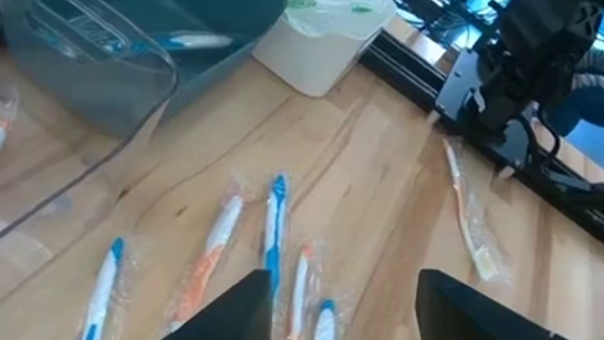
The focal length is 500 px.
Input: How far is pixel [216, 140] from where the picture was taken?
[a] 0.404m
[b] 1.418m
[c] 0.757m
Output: a
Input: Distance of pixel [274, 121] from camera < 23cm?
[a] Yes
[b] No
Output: b
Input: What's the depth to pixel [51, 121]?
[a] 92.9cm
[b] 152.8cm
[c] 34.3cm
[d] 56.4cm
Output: c
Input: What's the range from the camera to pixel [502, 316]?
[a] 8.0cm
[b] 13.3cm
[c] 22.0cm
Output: a
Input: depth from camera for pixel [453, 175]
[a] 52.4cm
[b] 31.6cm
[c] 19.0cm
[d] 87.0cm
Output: a
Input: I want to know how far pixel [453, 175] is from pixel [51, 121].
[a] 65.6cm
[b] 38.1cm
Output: b
